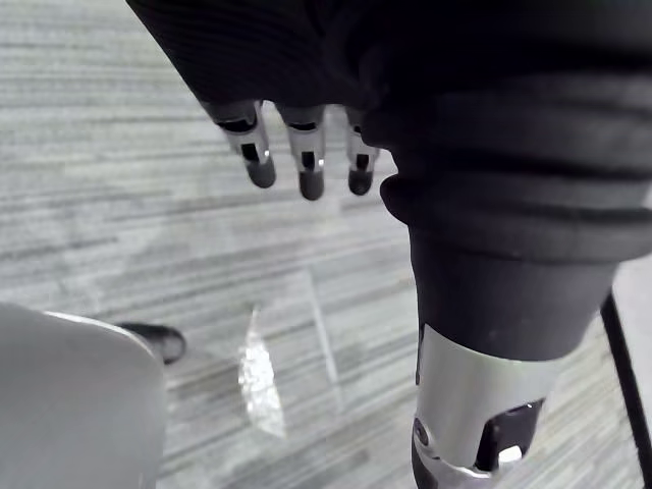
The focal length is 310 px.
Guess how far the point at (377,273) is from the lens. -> 714 mm
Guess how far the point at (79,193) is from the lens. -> 501 mm
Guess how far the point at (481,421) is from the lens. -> 75 mm
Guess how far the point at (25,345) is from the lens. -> 158 mm
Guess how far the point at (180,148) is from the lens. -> 578 mm
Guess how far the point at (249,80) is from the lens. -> 79 mm
